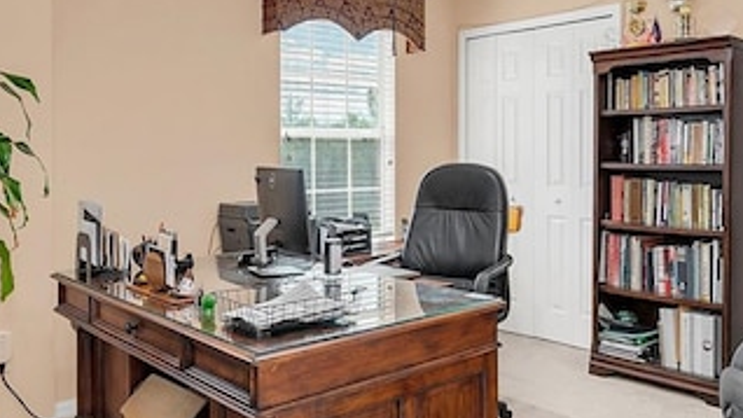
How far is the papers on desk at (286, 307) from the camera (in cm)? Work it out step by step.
Edges: (225, 323), (345, 301)
True size ≈ 33.9 cm
Size in the image = sqrt((345 - 225)^2 + (323 - 301)^2) = 122 px
Focal length ≈ 720 px
Depth = focal length * true size / size in the image = 720 * 33.9 / 122 = 200.1 cm
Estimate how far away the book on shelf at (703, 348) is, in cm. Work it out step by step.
Edges: (701, 312), (700, 376)
True size ≈ 33.2 cm
Size in the image = sqrt((701 - 700)^2 + (376 - 312)^2) = 64 px
Depth = focal length * true size / size in the image = 720 * 33.2 / 64 = 373.5 cm
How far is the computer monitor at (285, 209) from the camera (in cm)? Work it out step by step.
Edges: (278, 166), (289, 253)
True size ≈ 34.3 cm
Size in the image = sqrt((289 - 278)^2 + (253 - 166)^2) = 88 px
Depth = focal length * true size / size in the image = 720 * 34.3 / 88 = 280.6 cm
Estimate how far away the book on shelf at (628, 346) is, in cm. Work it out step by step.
Edges: (598, 344), (657, 348)
True size ≈ 32.4 cm
Size in the image = sqrt((657 - 598)^2 + (348 - 344)^2) = 59 px
Depth = focal length * true size / size in the image = 720 * 32.4 / 59 = 395.4 cm
